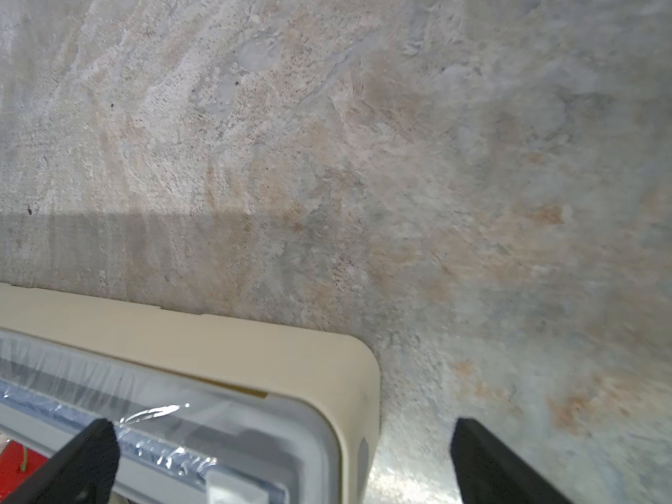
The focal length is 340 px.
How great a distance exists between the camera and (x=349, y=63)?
146 mm

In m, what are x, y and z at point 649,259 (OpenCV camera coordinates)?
(0.099, 0.002, 0.125)

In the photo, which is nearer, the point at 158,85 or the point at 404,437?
the point at 404,437

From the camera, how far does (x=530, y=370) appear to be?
0.14 metres

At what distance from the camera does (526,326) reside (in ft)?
0.45

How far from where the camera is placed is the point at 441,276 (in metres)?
0.14

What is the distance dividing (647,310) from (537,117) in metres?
0.07

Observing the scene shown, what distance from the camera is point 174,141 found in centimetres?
17.5

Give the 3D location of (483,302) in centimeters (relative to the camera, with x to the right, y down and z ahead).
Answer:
(5.4, 1.8, 13.9)

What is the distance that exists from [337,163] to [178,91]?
0.318 feet

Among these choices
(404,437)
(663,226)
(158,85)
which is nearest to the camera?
(663,226)

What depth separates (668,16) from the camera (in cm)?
11.8

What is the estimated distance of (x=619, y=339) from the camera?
129 mm

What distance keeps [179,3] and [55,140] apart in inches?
4.79

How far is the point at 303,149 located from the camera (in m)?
0.15

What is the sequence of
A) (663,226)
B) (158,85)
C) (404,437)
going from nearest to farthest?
1. (663,226)
2. (404,437)
3. (158,85)

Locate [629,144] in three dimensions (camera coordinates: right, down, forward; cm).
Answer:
(9.3, -3.3, 12.3)

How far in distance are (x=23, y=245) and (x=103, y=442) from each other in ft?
0.75

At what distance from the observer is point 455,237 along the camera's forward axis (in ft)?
0.46

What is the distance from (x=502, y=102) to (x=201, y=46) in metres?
0.14

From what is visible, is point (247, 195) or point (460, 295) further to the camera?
point (247, 195)

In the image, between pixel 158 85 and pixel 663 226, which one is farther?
pixel 158 85

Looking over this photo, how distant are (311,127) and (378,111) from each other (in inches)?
1.17
